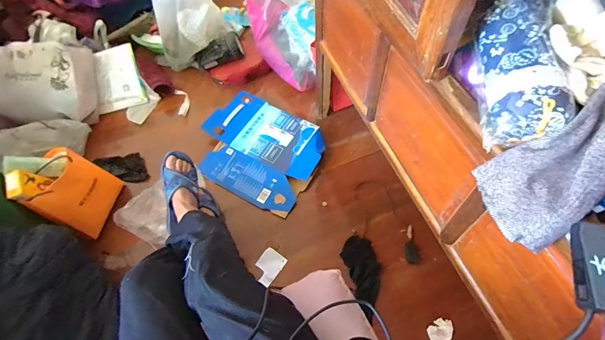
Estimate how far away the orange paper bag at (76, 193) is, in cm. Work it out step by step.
Edge pixels: (44, 155), (118, 198)
Real size: about 24.3 cm
Size in pixels = sqrt((118 - 44)^2 + (198 - 155)^2) = 86 px
Focal length: about 330 px
Distance = focal length * real size / size in pixels = 330 * 24.3 / 86 = 93.2 cm
